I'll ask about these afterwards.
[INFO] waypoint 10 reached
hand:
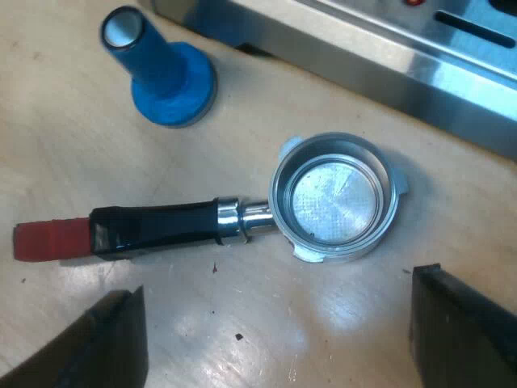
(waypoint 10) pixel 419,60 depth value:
22 centimetres
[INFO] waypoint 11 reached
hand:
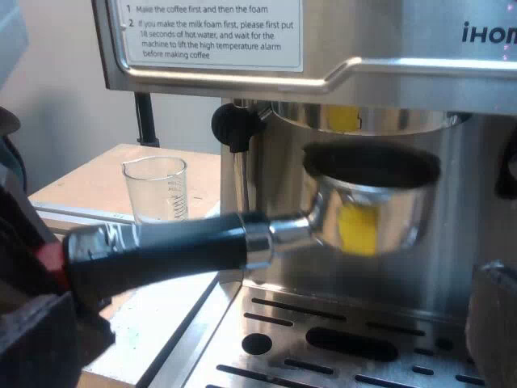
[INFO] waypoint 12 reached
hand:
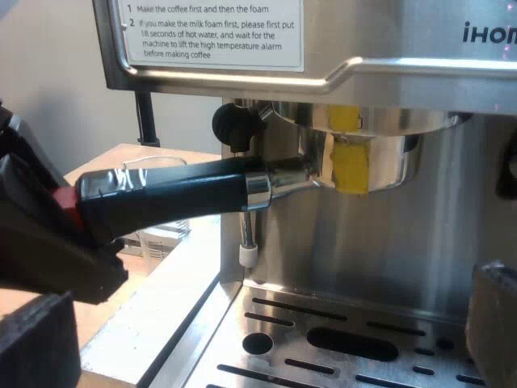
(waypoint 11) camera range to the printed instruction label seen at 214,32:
18 centimetres
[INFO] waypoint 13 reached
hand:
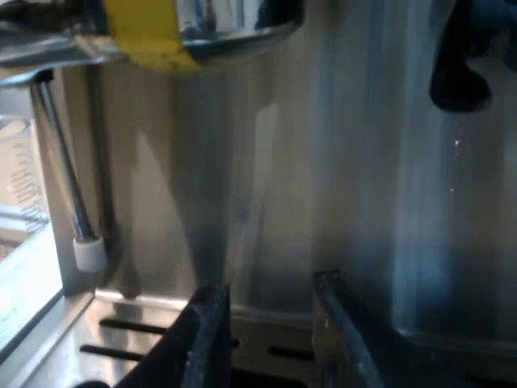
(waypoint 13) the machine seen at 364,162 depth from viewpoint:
18 centimetres
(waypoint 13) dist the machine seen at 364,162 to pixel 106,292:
14 centimetres
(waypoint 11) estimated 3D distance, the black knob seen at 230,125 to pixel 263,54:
13 centimetres
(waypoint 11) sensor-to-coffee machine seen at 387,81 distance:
17 centimetres
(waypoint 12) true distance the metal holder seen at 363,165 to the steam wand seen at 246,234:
13 centimetres
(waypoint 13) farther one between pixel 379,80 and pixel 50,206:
pixel 50,206
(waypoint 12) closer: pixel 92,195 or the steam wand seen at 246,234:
pixel 92,195
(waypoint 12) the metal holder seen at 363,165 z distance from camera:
22 centimetres
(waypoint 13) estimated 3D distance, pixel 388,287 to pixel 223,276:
7 centimetres
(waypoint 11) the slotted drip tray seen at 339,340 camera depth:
31 centimetres
